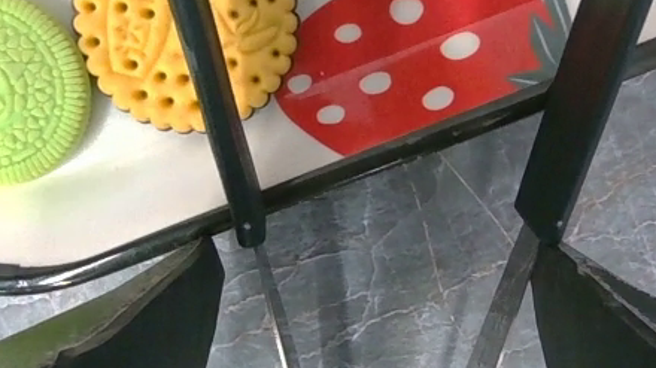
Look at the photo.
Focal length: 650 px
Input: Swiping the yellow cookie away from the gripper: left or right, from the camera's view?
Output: Left.
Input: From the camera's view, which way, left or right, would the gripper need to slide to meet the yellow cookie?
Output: Left.
